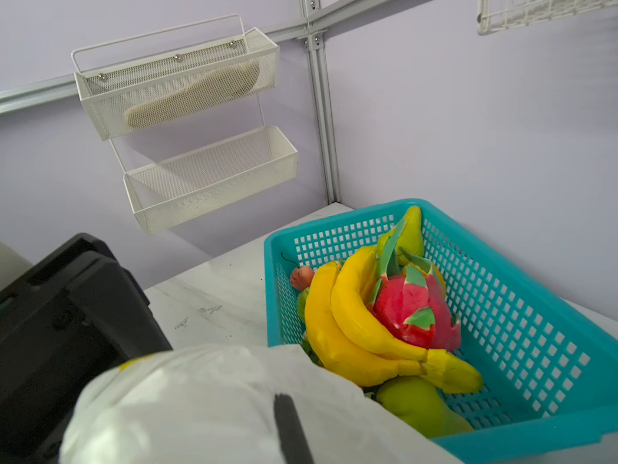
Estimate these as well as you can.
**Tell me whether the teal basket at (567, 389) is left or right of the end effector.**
Hmm, right.

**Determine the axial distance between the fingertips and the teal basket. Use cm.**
9.9 centimeters from the fingertips.

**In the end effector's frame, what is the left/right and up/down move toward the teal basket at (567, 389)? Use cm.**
It's 24.8 centimeters to the right and 12.0 centimeters down in the gripper's frame.

